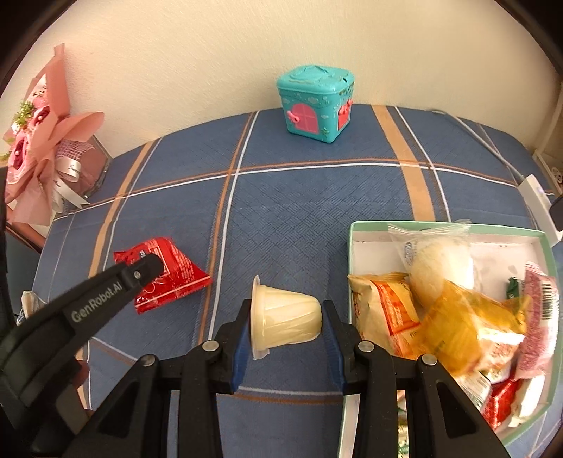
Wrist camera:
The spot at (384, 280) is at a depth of 0.135 m.
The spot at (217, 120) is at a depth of 0.319 m.
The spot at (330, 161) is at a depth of 0.229 m.
